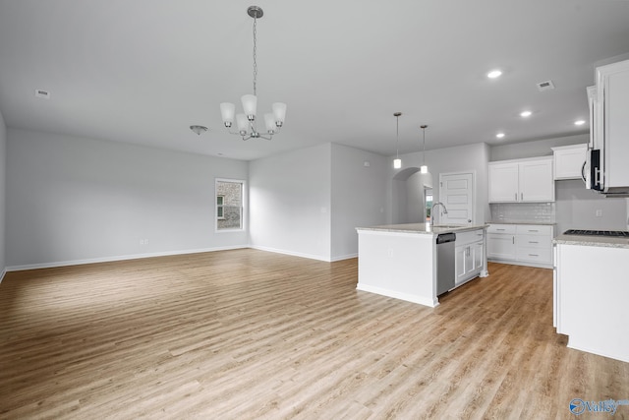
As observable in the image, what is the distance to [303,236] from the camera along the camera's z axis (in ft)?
24.4

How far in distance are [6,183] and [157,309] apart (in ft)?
15.7

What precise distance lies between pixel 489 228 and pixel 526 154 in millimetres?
1851

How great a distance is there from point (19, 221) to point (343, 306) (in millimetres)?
6561

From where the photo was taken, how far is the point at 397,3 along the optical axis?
2.22 metres

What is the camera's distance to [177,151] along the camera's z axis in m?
7.75

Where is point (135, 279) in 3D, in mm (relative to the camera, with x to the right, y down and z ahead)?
(-3055, 1189, 4945)

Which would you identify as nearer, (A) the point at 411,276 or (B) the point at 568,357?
(B) the point at 568,357

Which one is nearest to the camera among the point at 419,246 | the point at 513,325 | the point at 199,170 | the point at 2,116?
the point at 513,325

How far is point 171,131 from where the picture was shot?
5.84 metres

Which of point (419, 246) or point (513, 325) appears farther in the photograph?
point (419, 246)

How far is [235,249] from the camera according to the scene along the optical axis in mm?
8828

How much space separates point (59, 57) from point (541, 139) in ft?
27.0

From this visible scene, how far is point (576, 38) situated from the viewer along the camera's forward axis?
2.66 metres

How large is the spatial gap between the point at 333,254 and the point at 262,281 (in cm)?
233

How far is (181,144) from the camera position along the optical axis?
22.7 feet

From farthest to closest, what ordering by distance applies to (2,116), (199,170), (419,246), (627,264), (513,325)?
(199,170), (2,116), (419,246), (513,325), (627,264)

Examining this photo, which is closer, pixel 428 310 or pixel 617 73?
pixel 617 73

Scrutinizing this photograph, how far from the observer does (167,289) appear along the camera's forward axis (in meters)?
4.36

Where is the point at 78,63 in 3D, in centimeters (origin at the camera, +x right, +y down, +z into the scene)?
(-254, -157, 312)

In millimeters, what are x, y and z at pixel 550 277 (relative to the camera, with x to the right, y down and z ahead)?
(4074, 1169, 5004)

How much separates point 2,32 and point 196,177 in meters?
5.62

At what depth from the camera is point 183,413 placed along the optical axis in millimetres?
1679
